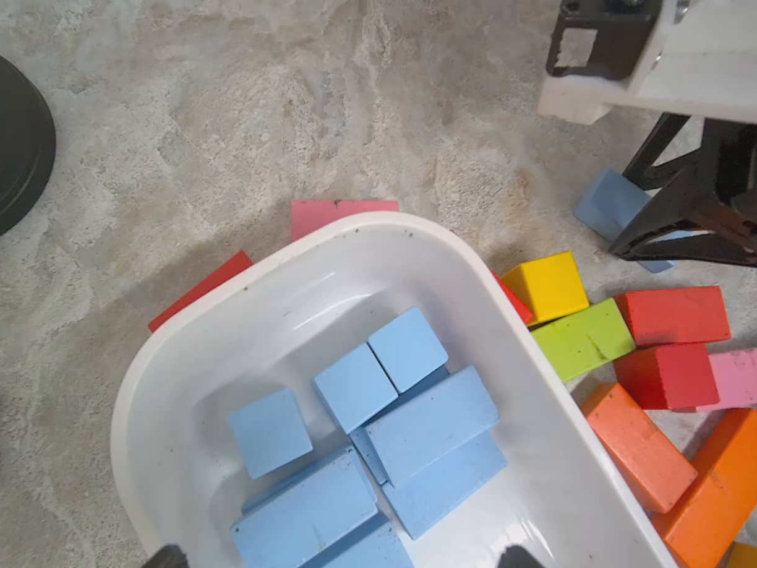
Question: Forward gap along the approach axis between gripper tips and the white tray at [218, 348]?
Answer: 10.2 cm along the approach axis.

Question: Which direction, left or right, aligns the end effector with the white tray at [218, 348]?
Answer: Left.

